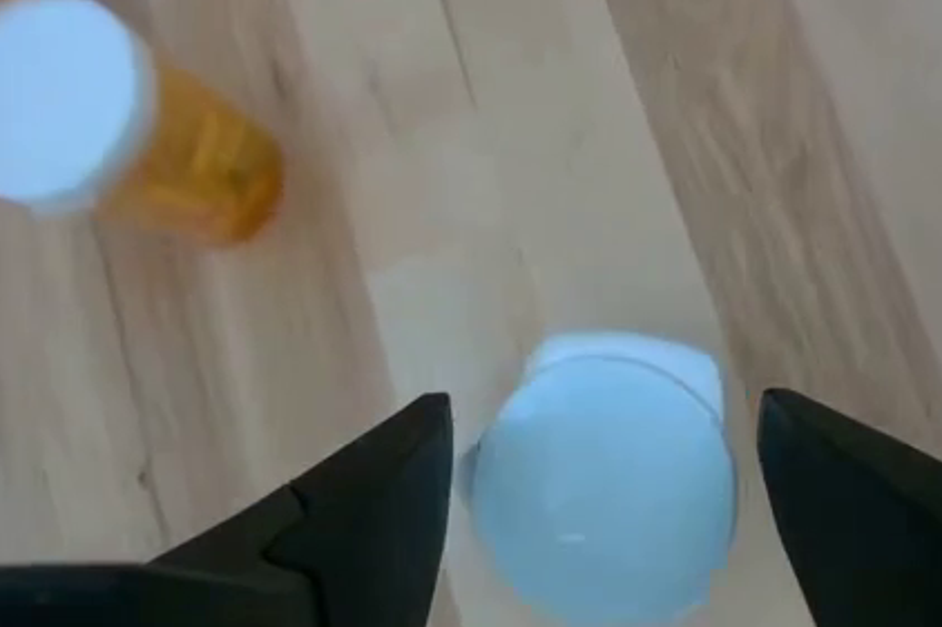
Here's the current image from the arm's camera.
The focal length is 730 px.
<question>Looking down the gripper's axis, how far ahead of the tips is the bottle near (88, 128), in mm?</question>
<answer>52 mm</answer>
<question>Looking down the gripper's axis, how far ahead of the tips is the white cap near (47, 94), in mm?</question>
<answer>56 mm</answer>
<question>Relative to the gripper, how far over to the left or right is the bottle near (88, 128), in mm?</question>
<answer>102 mm left</answer>
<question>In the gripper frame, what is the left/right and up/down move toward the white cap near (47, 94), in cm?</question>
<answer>11.1 cm left and 4.5 cm up</answer>
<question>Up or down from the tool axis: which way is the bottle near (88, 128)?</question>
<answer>up</answer>
